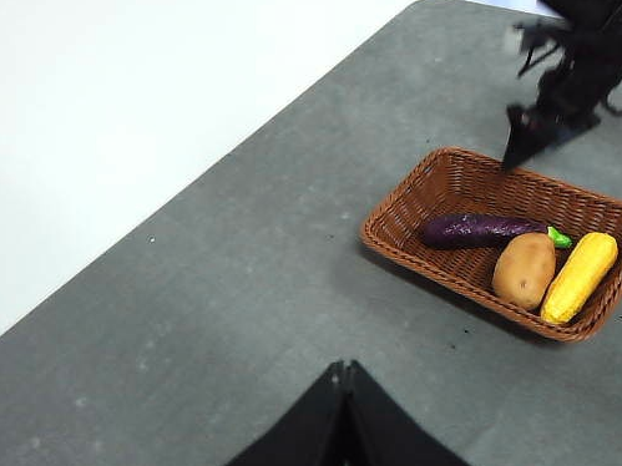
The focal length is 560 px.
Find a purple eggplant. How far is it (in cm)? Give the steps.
Pixel: (479, 227)
Edges: (421, 231), (556, 230)
Span in the image = √((556 - 421)² + (231 - 230)²) = 135 px
True span ≈ 15.4 cm
Depth = focal length × true span / span in the image = 560 × 15.4 / 135 = 63.9 cm
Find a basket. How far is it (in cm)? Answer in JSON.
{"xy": [466, 188], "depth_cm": 74.7}
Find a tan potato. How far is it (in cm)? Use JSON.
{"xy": [522, 271], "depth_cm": 58.7}
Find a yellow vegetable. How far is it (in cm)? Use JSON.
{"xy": [578, 278], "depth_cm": 57.8}
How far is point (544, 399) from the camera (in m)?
0.572
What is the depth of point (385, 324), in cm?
66.3
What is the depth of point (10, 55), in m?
0.654
